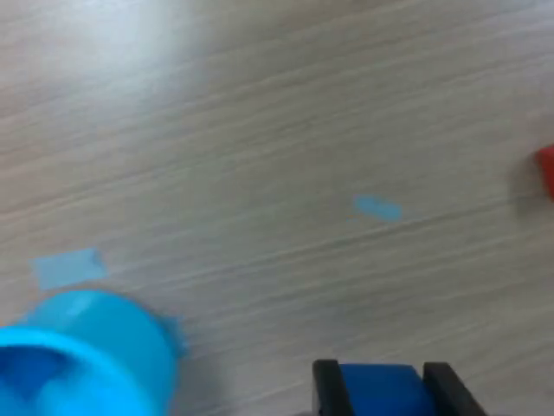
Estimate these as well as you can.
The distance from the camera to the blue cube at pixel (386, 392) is one hundred forty-eight millimetres.
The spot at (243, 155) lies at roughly two hundred fifty-nine millimetres from the camera.
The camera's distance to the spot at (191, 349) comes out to two hundred seventy-nine millimetres.
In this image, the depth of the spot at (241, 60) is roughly two hundred fifty-one millimetres.
